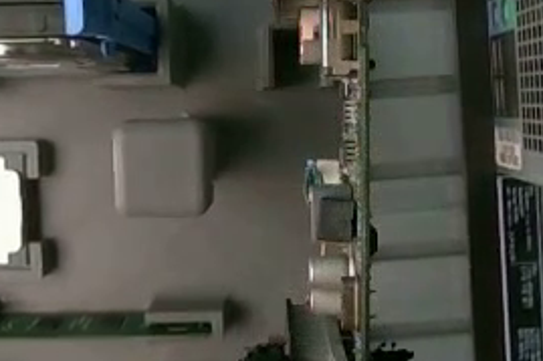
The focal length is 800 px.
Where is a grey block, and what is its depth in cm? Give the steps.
Pixel: (160, 154)
Opposite edges: (163, 119), (163, 216)
Size in pixels = 216 - 119 = 97 px
Actual size ~ 2.9 cm
Depth = focal length * actual size / size in pixels = 800 * 2.9 / 97 = 23.9 cm
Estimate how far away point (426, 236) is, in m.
0.39
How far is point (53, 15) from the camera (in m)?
0.23
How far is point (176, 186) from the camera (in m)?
0.24
